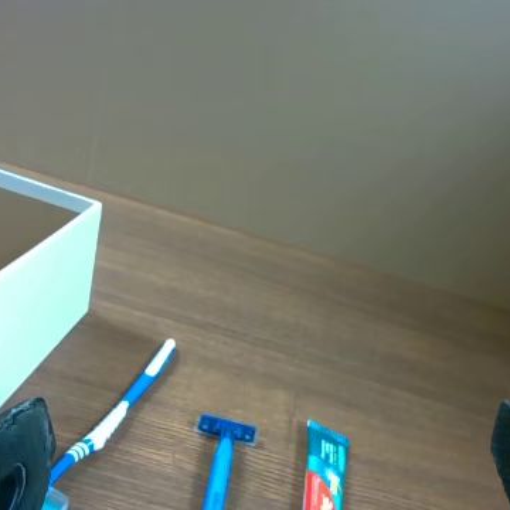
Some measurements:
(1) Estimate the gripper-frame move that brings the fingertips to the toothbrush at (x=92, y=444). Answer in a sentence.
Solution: Using the gripper's own axes, the move from the fingertips to the toothbrush at (x=92, y=444) is 0.115 m left, 0.144 m down and 0.127 m forward.
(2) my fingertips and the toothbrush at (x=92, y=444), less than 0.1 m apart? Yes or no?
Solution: No.
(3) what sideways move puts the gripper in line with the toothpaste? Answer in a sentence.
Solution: Seen from the wrist camera, the toothpaste is offset from the fingertips by 0.030 m right.
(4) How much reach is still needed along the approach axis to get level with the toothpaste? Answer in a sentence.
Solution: In the gripper's forward direction, the gap from the tips to the toothpaste measures 0.169 m.
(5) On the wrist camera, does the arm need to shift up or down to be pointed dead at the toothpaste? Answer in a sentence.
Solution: In the wrist camera image, pointing straight at the toothpaste requires the gripper to move down.
